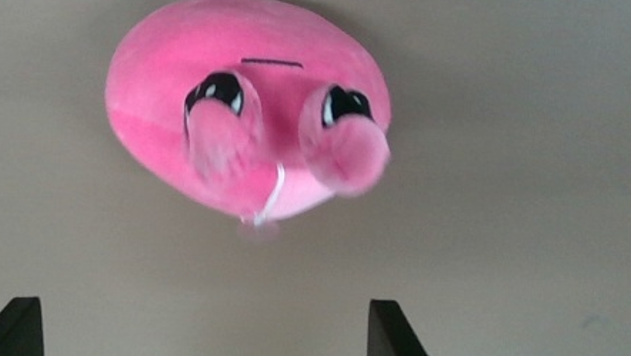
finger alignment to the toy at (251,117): 1.6 centimeters to the right, 5.5 centimeters up
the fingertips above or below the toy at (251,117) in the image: below
